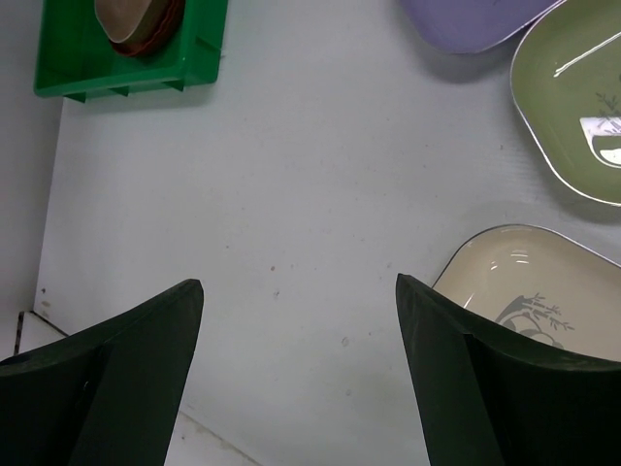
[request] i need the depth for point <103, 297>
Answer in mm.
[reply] 574 millimetres
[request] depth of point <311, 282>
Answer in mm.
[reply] 377 millimetres
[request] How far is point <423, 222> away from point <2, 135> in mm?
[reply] 725 millimetres
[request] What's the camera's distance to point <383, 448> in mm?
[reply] 330 millimetres
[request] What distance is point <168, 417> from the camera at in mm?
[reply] 113 millimetres
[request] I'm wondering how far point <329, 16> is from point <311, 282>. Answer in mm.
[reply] 267 millimetres
